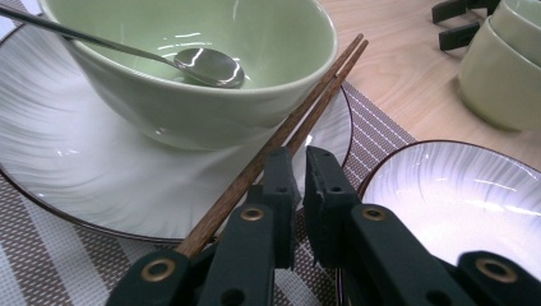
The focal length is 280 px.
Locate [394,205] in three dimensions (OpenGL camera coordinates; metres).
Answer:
(0.068, -0.029, -0.151)

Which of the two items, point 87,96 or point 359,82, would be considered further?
point 359,82

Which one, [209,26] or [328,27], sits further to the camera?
[209,26]

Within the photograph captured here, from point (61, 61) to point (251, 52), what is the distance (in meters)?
0.11

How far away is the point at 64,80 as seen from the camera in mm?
152

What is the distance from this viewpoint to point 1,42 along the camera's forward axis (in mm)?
129

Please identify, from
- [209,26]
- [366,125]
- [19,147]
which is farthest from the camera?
[366,125]

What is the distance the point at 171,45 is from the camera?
0.568 ft

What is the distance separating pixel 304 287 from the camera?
132 millimetres

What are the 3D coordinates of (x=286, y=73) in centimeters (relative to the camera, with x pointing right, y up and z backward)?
(0.9, 4.8, -16.8)

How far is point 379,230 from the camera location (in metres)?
0.06

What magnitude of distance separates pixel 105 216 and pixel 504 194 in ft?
0.71

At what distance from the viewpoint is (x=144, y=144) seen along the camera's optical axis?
156 millimetres

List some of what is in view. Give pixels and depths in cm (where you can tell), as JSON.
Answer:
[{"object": "bowl", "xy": [181, 103], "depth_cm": 9.3}, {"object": "chopsticks", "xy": [300, 115]}, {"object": "plate", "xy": [78, 172], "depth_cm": 12.9}]

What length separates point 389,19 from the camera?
36.0 cm

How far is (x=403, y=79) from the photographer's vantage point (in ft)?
0.90

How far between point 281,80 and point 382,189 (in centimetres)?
8.6

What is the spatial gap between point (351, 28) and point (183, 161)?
0.26m
